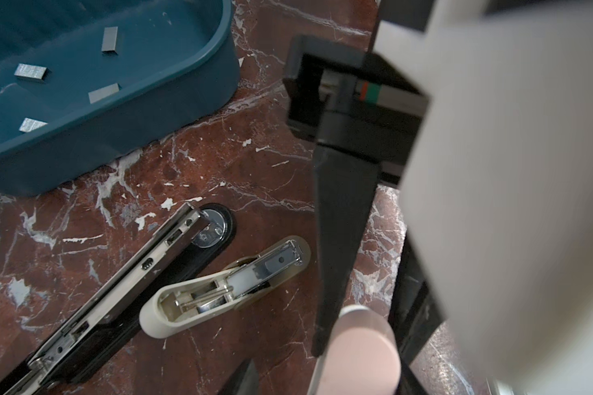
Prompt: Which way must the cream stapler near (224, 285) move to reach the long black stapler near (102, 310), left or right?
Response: left

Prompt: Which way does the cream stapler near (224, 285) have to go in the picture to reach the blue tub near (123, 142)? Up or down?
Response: up

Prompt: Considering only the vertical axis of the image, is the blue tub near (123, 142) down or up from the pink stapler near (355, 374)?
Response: up

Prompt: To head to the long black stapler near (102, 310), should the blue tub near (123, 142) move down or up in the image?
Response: down

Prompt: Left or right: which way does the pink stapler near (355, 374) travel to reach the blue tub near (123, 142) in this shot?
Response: left

